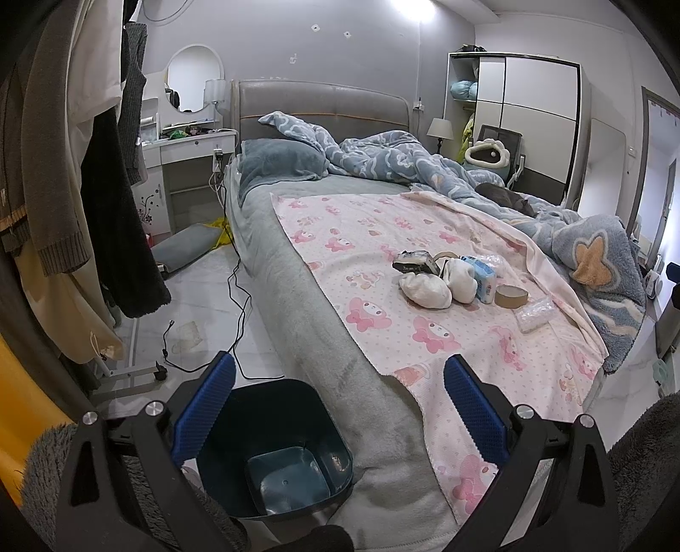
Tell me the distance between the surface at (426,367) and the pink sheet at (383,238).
0.35 m
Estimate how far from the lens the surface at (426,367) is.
0.23 m
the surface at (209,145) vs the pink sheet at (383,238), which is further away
the surface at (209,145)
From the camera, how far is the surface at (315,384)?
0.39 m
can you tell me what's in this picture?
it's a bedroom with an unmade bed covered partly by a pink cartoon-print sheet with a few small items on it, plus a dark bin on the floor, clothes hanging on the left and a white wardrobe at the back.
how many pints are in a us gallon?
8 pints
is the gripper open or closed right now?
it's open
